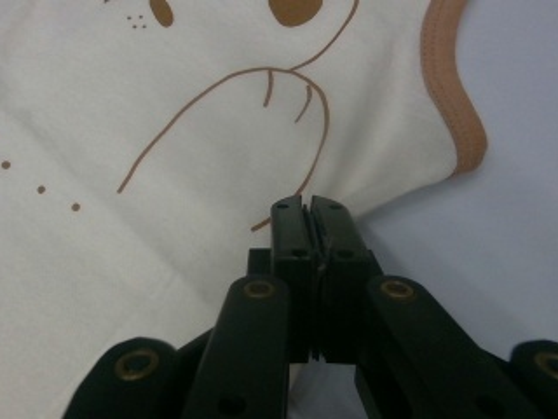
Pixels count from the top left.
**Which is closer to where the photo was taken from, the spot at column 518, row 109 or the spot at column 469, row 304?
Options: the spot at column 469, row 304 | the spot at column 518, row 109**
the spot at column 469, row 304

**From where this photo was taken, how far away is the spot at column 455, row 189?
Options: 0.019 meters | 0.035 meters | 0.064 meters | 0.116 meters**
0.116 meters

**Estimate the true distance between the spot at column 135, row 257 and the spot at column 518, row 109.
Options: 0.129 meters | 0.073 meters**
0.129 meters

**How far into the scene is the spot at column 135, row 257, counting from the camera?
Options: 0.098 meters | 0.061 meters**
0.098 meters

**What depth does the camera see the spot at column 13, row 346 at?
Options: 0.090 meters | 0.053 meters | 0.032 meters | 0.019 meters**
0.090 meters

**I need the actual distance from the spot at column 13, row 346 to the spot at column 318, row 341, not the on-screen one.
Options: 0.074 meters | 0.159 meters**
0.074 meters

